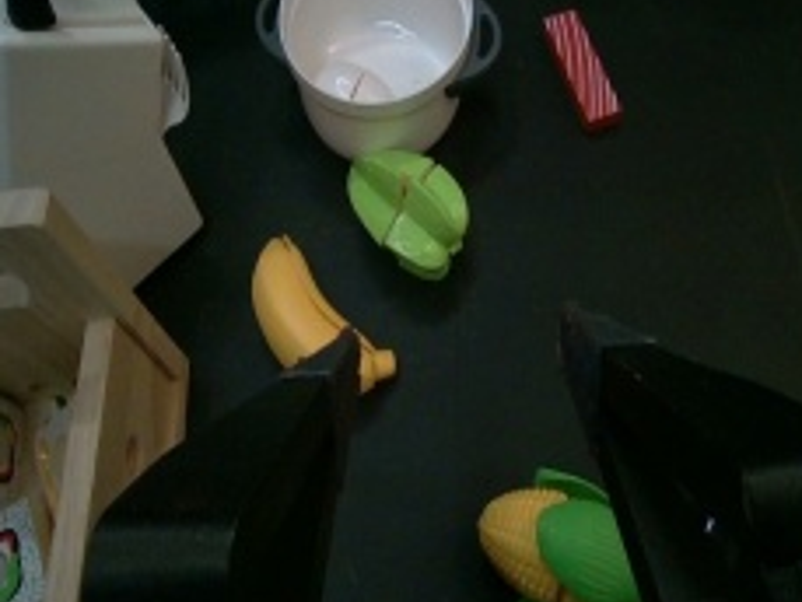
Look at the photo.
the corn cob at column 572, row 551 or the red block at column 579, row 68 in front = corn cob
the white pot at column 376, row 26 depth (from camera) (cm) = 40.0
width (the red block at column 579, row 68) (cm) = 2.8
